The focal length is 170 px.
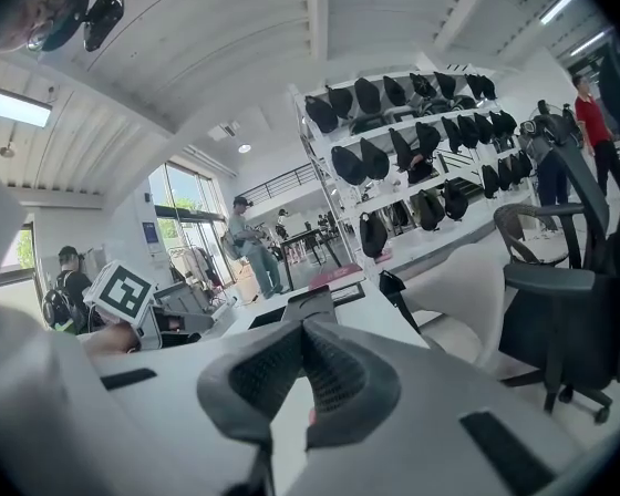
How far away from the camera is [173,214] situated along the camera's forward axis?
345.2cm

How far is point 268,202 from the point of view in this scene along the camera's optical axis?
18.407 ft

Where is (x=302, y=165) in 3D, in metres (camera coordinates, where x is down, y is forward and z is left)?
(-2.960, 5.595, 0.244)

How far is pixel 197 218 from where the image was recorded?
4.289 meters

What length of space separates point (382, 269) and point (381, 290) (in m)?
0.124

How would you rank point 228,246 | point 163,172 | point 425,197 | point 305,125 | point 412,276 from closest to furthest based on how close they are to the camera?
1. point 425,197
2. point 305,125
3. point 412,276
4. point 228,246
5. point 163,172

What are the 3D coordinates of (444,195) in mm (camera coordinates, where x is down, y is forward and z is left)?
(-318, 858, -841)

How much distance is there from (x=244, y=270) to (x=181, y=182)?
134.37 inches

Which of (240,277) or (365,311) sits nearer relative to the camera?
(365,311)

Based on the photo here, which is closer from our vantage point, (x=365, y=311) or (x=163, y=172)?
(x=365, y=311)

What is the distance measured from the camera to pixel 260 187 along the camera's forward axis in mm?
5604

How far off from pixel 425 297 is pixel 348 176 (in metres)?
0.692

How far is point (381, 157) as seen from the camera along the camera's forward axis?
81.2 cm

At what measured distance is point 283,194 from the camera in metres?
5.563

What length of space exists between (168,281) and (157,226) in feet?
3.887

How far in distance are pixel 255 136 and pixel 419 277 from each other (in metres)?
6.123

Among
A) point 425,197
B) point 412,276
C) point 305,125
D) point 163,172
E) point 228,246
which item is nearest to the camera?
point 425,197

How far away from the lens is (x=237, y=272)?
5.067 m

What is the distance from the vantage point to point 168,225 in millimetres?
3272

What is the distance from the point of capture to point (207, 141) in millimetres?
4151

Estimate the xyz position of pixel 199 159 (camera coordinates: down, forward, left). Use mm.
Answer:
(-2893, 4477, 3631)

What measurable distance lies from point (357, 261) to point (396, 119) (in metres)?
1.220

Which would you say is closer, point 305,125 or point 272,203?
point 305,125
